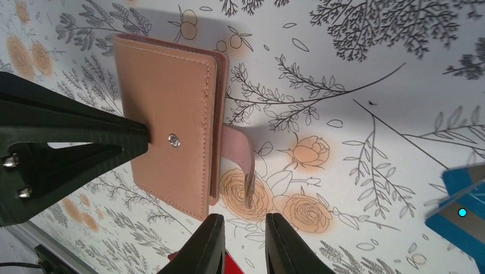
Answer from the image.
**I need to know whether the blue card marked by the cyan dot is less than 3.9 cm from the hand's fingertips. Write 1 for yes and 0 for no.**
0

